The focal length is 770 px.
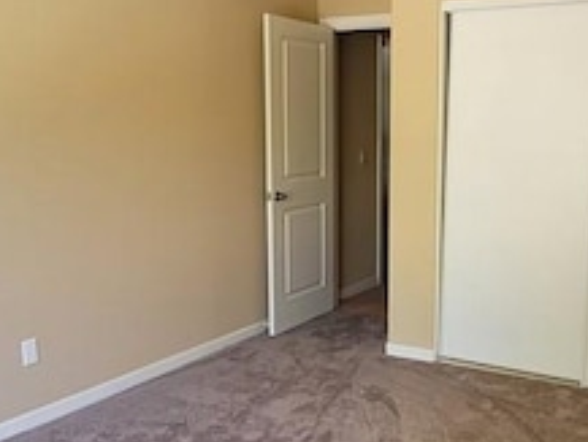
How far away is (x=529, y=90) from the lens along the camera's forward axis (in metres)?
3.59

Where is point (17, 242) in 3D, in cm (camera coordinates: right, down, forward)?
(-111, 10, 326)

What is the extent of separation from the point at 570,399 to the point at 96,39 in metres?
2.69

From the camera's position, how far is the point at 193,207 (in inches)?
163

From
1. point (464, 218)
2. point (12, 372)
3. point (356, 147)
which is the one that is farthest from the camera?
point (356, 147)

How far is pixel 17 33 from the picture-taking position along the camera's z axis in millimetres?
3202

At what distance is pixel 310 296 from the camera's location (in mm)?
4938

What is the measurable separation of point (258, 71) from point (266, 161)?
501 mm

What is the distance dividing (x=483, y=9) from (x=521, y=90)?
432 mm

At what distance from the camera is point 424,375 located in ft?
12.7

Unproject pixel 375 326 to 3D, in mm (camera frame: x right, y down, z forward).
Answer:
(524, 667, 4790)

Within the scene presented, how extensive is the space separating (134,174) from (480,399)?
1.95m

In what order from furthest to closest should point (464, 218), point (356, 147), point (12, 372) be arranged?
1. point (356, 147)
2. point (464, 218)
3. point (12, 372)

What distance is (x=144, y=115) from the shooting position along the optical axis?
3795 millimetres

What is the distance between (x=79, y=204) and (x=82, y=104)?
1.43 ft

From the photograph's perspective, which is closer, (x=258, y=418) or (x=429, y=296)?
(x=258, y=418)

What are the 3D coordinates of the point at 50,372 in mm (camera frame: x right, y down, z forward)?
(-1051, 669, 3450)

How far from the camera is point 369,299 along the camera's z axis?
5534 millimetres

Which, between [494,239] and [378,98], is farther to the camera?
[378,98]

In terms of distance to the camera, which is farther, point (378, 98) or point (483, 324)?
point (378, 98)

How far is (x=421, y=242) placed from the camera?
4.04 metres

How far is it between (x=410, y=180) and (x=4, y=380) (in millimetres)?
2128

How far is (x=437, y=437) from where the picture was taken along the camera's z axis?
3093 mm
